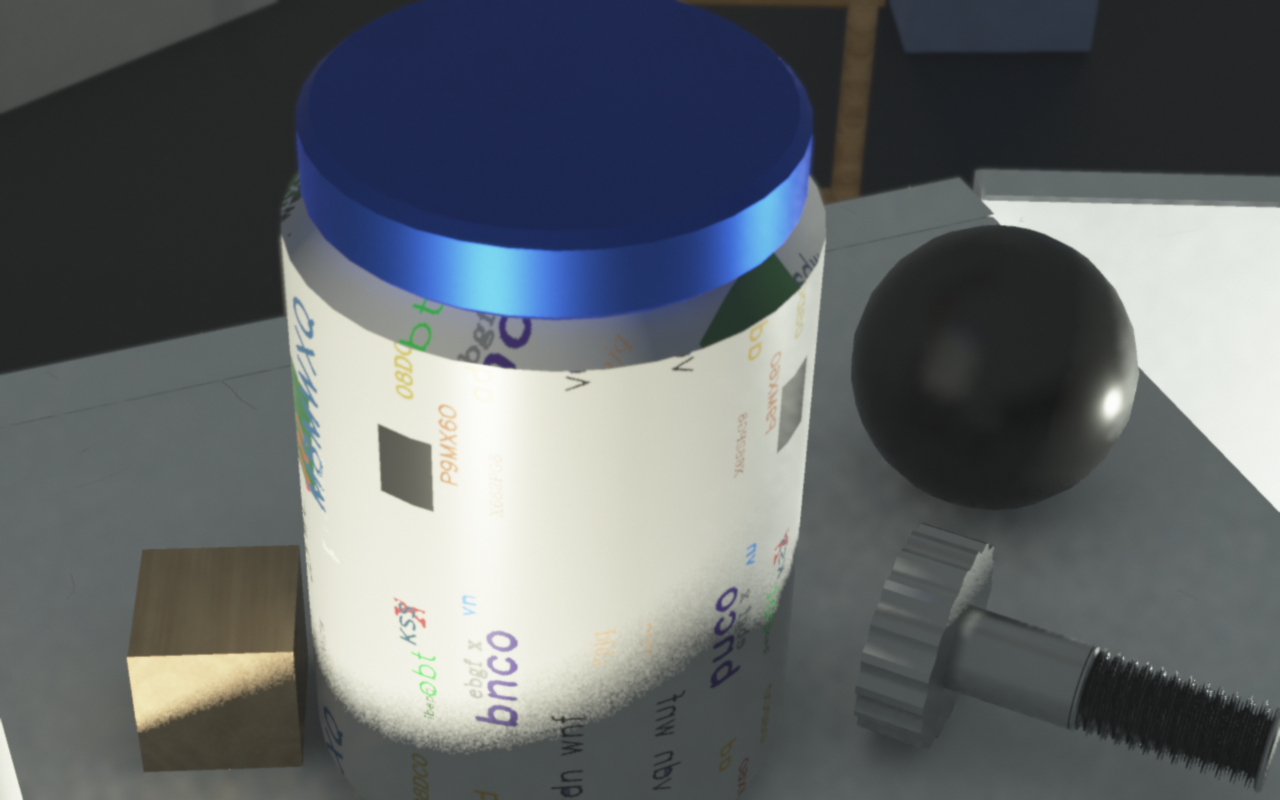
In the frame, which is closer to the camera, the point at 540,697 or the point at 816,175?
the point at 540,697

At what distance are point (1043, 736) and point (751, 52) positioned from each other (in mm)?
143

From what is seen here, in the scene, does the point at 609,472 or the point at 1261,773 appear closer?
the point at 609,472

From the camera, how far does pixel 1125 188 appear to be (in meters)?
0.573

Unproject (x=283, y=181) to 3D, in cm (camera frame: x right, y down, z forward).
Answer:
(-48.7, -29.9, 317.0)

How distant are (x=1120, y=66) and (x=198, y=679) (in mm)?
3247

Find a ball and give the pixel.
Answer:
[994, 367]

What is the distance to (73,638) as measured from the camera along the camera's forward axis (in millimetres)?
435

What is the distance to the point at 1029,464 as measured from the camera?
1.452ft

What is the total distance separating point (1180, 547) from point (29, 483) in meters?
0.233

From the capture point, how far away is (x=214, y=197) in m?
3.133

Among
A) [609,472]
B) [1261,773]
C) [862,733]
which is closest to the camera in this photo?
[609,472]

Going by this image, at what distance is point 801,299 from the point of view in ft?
1.130

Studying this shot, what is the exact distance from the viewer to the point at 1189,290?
584 millimetres

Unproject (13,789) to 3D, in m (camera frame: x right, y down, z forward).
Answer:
(-0.117, 0.072, 0.431)

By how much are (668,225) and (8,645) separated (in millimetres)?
180

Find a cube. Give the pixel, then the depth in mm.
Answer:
(219, 658), 393 mm

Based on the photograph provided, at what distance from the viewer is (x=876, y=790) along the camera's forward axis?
0.410m

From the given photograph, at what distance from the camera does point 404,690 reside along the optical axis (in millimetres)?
371
